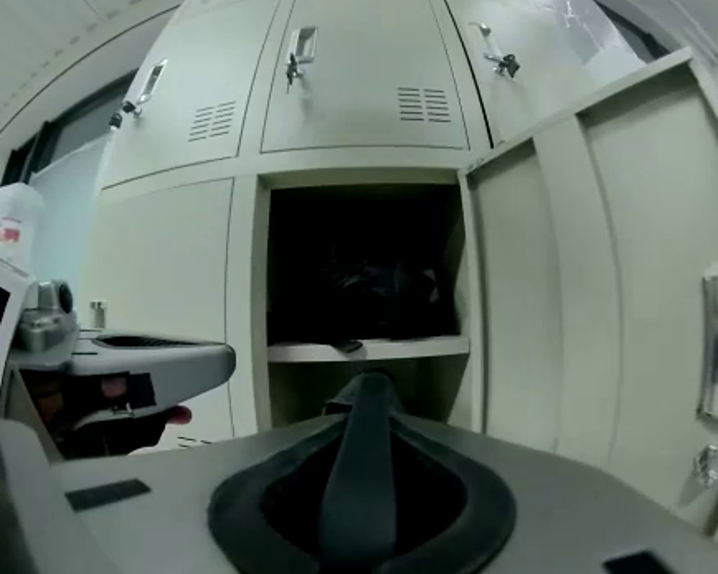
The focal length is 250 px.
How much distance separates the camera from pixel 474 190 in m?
0.265

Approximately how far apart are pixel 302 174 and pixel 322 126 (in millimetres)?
70

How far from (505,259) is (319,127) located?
268mm

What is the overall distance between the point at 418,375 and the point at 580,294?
521 mm

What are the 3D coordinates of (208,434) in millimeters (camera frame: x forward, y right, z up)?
(244, -178, -173)

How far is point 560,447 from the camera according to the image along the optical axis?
150 mm

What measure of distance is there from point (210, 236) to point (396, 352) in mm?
266

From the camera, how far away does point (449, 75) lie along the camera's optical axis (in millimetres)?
284

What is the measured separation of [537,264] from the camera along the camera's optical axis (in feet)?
0.640

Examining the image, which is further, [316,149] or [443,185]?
[443,185]

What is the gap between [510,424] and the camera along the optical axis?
0.212 meters

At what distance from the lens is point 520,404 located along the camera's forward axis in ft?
0.667

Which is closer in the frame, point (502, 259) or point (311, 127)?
point (502, 259)

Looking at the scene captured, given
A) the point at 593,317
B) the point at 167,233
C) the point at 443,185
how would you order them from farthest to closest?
the point at 443,185 > the point at 167,233 > the point at 593,317

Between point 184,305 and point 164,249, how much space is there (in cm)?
7.9

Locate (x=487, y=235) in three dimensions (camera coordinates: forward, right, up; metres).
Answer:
(0.253, 0.143, 0.058)

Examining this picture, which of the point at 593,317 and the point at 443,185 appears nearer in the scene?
the point at 593,317

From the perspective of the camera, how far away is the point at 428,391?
0.521 metres

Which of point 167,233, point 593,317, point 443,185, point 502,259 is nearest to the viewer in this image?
point 593,317

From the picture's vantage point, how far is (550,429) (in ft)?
0.552

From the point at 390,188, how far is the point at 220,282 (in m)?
0.253

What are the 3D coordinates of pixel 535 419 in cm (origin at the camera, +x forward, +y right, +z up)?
(18.5, 16.5, -12.5)

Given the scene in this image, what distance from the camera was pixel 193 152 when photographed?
0.919ft
